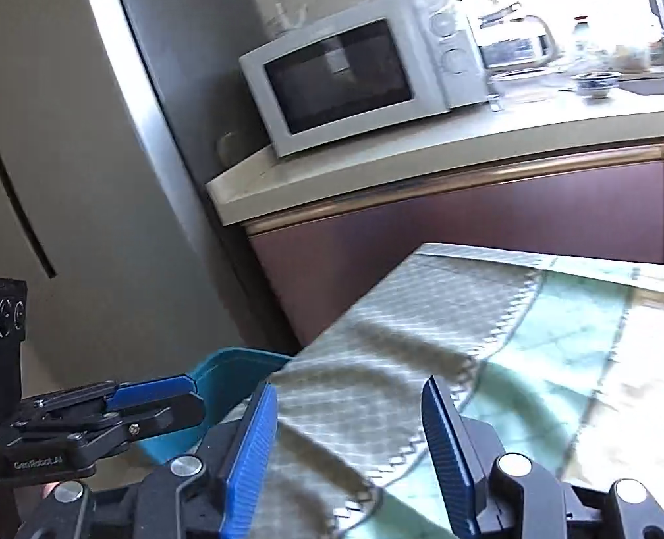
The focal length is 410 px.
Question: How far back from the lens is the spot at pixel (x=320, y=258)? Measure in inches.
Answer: around 28.0 inches

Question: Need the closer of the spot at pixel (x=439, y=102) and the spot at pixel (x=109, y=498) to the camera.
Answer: the spot at pixel (x=109, y=498)

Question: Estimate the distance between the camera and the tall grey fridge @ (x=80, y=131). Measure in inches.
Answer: around 23.5 inches

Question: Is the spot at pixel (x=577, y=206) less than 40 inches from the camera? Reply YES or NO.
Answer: YES

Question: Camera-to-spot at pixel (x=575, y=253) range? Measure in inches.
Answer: around 22.2 inches

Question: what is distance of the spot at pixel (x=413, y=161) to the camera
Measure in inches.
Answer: around 22.7 inches

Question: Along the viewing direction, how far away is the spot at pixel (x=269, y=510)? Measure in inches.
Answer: around 9.1 inches

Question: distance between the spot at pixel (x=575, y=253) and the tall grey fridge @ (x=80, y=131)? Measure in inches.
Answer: around 34.2 inches

